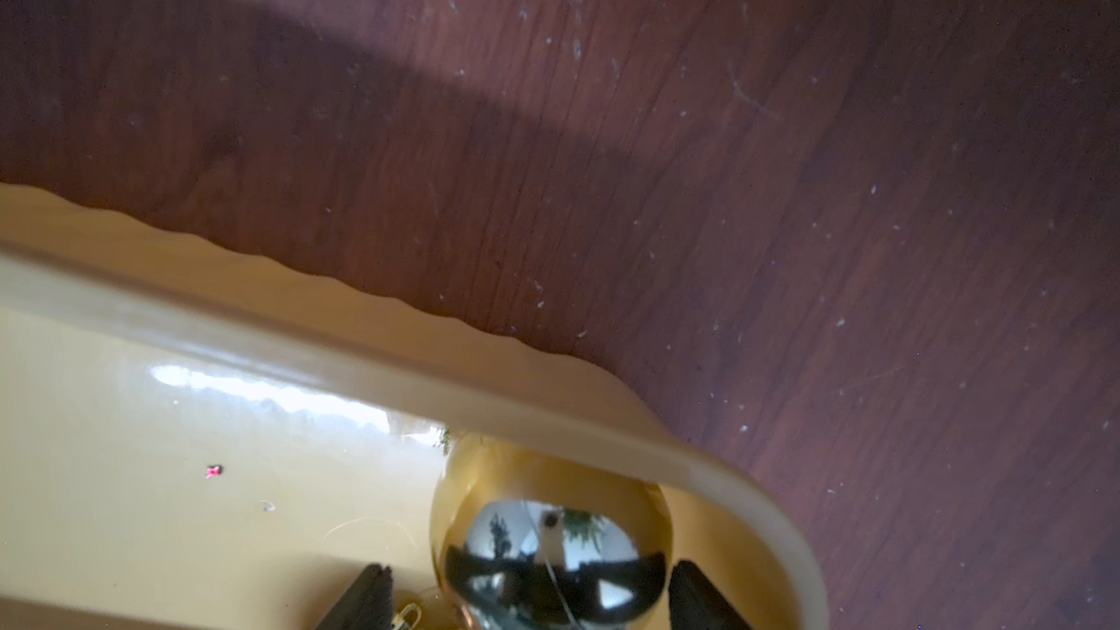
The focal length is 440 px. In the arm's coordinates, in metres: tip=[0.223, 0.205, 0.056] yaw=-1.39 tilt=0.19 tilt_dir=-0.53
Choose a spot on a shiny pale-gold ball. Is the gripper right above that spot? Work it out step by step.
Shiny pale-gold ball: at (551, 553)
Where the gripper would land: (535, 590)
Error right in the image ≈ 0.001 m
Error up in the image ≈ 0.018 m
Image right, in the arm's axes = (cos(yaw), sin(yaw)) = (cos(-1.39), sin(-1.39)) = (0.180, -0.984)
Image up, in the arm's axes = (-sin(yaw), cos(yaw)) = (0.984, 0.180)
Move = error right × image right + error up × image up = 0.001 × (0.180, -0.984) + 0.018 × (0.984, 0.180) = (0.018, 0.002) m
New position = tip + move = (0.223, 0.205) + (0.018, 0.002) = (0.241, 0.207) m
Distance to move = √(0.018² + 0.002²) = 0.018 m
Lined up (within 0.02 m)? 0.018 < 0.02, so yes
